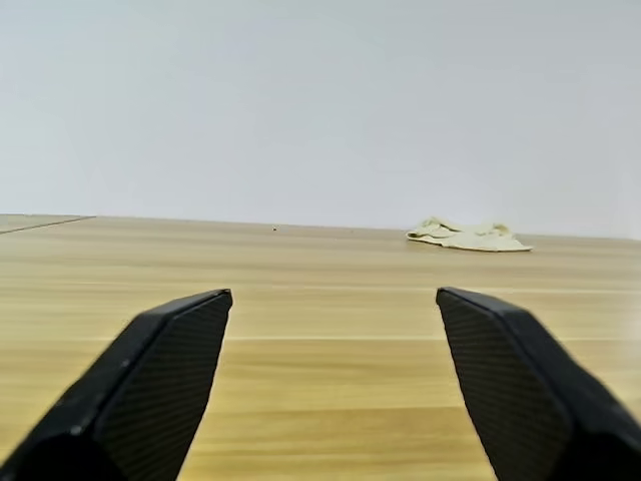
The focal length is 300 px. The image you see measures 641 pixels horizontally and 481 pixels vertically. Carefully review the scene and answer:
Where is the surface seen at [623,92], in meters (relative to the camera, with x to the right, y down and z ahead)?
(0.608, -0.342, 0.604)

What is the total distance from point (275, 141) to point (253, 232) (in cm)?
18.3

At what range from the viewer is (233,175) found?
0.605 meters

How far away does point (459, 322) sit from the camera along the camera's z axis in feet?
0.284

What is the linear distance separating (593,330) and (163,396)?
0.345 meters

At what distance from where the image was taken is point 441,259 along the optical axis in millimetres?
482

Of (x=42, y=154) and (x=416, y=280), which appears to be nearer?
(x=416, y=280)

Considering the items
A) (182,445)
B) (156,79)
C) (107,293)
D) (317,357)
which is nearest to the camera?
(182,445)

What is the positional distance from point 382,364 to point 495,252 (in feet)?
1.411

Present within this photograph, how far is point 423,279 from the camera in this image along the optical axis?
37.6 cm

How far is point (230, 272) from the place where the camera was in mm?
361

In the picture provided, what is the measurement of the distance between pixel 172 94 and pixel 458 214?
0.605m

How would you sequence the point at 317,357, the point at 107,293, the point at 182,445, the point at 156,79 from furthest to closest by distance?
the point at 156,79 > the point at 107,293 > the point at 317,357 > the point at 182,445

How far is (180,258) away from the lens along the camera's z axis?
0.401 metres

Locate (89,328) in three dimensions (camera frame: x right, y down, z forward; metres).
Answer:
(-0.178, 0.051, 0.229)

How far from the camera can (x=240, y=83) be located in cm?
54.3

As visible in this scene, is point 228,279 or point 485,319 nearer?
point 485,319

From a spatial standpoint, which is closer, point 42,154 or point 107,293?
point 107,293

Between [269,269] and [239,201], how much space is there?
11.58 inches

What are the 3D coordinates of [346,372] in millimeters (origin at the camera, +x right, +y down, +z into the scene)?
(13, 71, 193)

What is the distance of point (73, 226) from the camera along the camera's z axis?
533mm

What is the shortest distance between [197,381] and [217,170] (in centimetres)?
58.8

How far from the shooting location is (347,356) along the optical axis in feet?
0.692
